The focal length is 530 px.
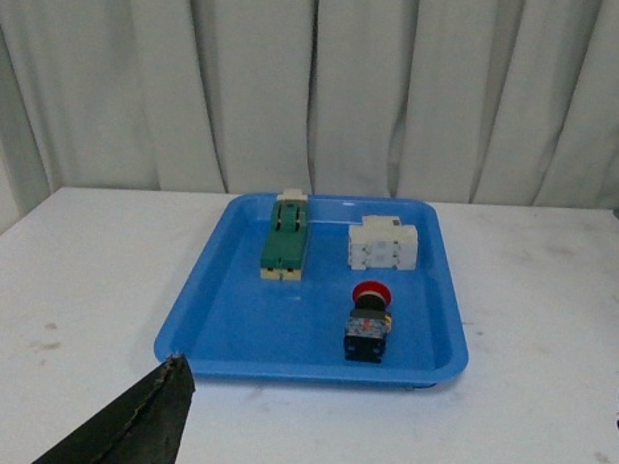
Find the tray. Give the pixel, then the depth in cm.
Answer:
[223,332], 50.8 cm

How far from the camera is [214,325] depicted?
51.6 cm

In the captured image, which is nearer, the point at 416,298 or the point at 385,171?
the point at 416,298

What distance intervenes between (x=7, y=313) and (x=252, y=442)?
308 millimetres

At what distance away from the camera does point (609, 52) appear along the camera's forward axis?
0.589 metres

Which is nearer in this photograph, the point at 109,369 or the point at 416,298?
the point at 109,369

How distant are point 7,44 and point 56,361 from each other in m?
0.422

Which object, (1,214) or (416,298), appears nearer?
(416,298)

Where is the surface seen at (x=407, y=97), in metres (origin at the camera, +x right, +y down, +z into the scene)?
(0.123, -0.168, 0.662)

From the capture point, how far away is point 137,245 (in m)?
0.652

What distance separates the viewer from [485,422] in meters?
0.404

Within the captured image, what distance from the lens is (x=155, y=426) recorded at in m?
0.085

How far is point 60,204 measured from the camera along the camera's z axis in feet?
2.477

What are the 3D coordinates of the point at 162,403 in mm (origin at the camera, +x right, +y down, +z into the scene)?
(-24, 28, 88)

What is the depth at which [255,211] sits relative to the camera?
69.4 cm

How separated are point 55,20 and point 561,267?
663mm

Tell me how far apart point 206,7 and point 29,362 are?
0.424m

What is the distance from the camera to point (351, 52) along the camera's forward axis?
0.628 m
